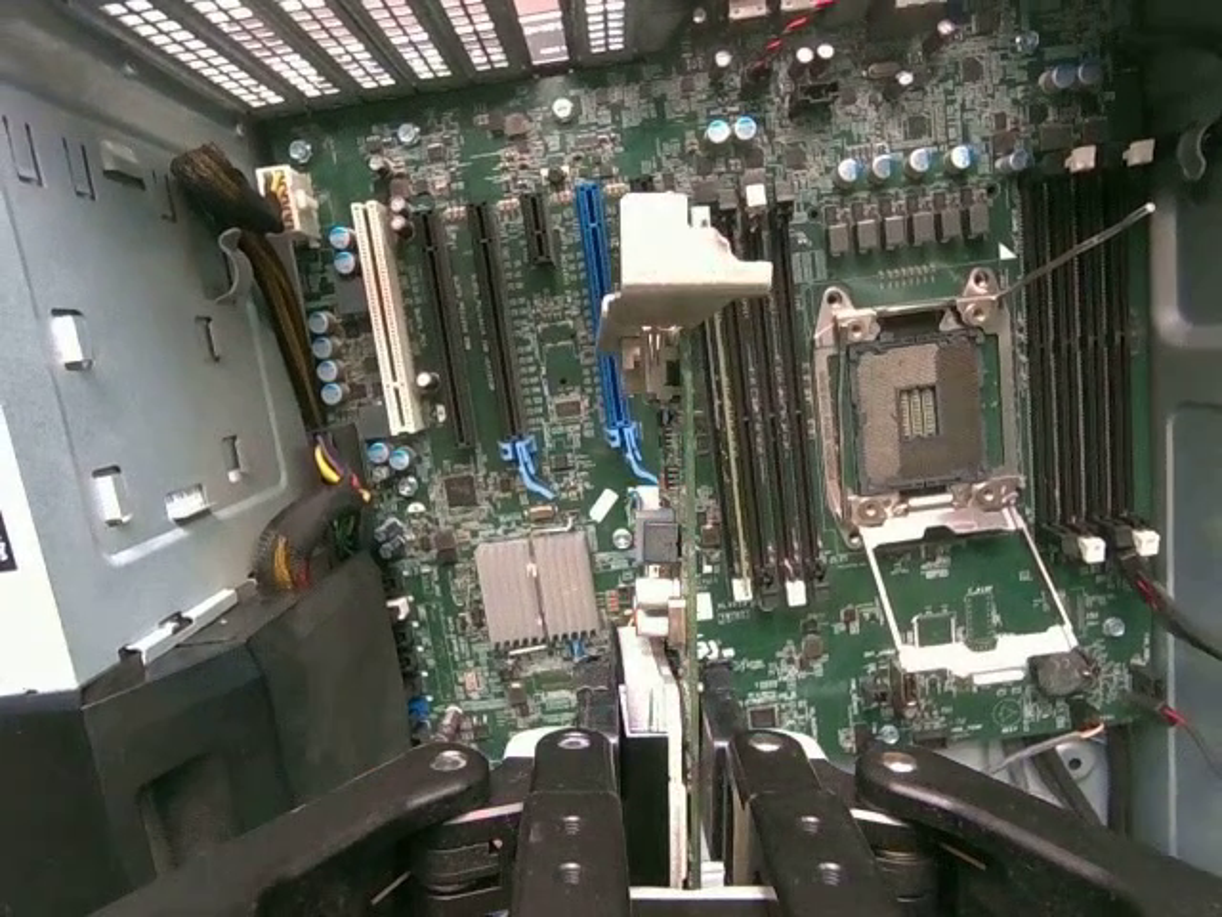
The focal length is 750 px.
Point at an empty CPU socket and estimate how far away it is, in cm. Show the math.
Pixel: (917, 402)
Endpoints: (913, 337), (926, 487)
Size in the image = √((926 - 913)² + (487 - 337)²) = 151 px
Physical size ≈ 5.9 cm
Distance from the camera = focal length × physical size / size in the image = 750 × 5.9 / 151 = 29.3 cm
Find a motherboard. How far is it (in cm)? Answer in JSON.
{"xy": [514, 402], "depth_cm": 28.5}
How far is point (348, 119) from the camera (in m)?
0.280
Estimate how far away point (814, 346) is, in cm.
28.9
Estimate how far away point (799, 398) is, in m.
0.290
